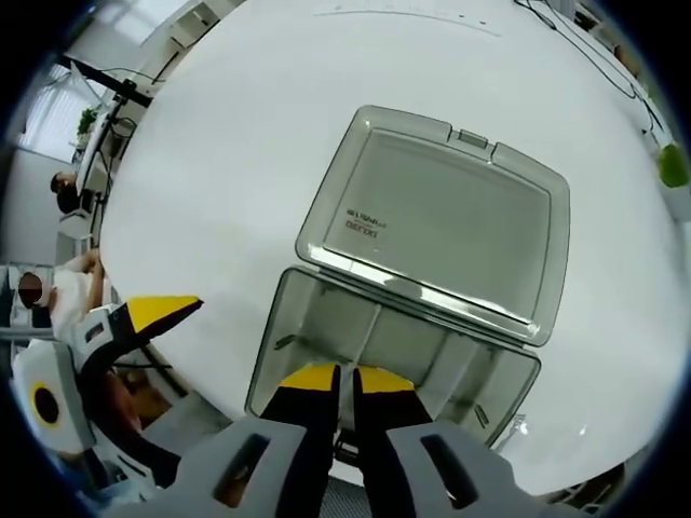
Guess how far point x=348, y=135 is from the lens.
A. 13.7 cm B. 7.4 cm
Answer: A
How far off is point x=349, y=138 from whoever took this picture?
A. 13.7 cm B. 35.4 cm C. 22.0 cm
Answer: A
depth from camera for point x=366, y=353
A. 15.6 cm B. 7.4 cm
Answer: A
What's the as-the-crow-flies distance from point x=444, y=212 to point x=366, y=353?
A. 5.7 cm B. 11.0 cm
Answer: B
Tell me how far it is between point x=404, y=287 and point x=348, y=135.
A. 15.8 cm B. 35.6 cm C. 10.5 cm D. 23.7 cm
Answer: C
Checking: how far is point x=416, y=123 from my camera right now?
A. 27.7 cm B. 12.8 cm
Answer: B
how far away is point x=404, y=287 from the camera in this shot
A. 19.5 cm B. 31.5 cm C. 50.9 cm D. 12.1 cm
Answer: D
Need to know if point x=311, y=297 is further from the camera than point x=444, y=212.
A. No B. Yes
Answer: B
